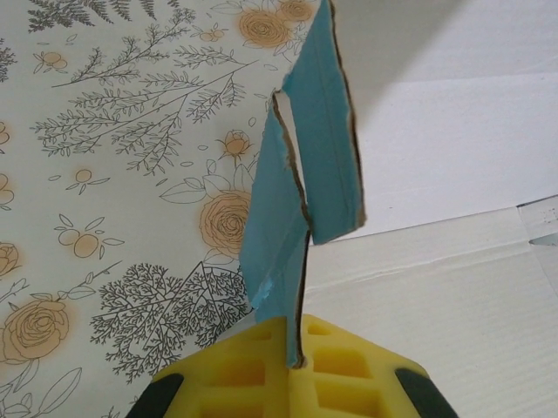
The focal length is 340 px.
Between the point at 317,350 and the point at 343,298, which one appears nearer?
the point at 317,350

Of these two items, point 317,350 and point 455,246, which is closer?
point 317,350

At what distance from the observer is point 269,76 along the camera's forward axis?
0.828 feet

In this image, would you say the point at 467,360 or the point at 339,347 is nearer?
the point at 339,347

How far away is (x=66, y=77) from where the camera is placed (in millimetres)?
217

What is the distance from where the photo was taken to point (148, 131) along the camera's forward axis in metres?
0.212

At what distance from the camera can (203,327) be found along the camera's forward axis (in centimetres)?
16.9

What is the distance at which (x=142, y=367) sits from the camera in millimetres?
157

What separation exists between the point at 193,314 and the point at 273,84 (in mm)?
169

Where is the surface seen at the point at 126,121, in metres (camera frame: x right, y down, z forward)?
(-0.097, -0.055, 0.212)

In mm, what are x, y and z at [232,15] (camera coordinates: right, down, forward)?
(-40, -158, 274)

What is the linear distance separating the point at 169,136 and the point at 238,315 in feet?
0.388

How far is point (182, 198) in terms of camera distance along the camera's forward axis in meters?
0.197

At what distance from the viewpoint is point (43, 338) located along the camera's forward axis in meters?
0.154

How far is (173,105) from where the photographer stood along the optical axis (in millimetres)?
224

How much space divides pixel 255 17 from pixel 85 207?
0.665 feet

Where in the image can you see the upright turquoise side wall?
[305,174]

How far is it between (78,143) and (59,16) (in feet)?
0.364
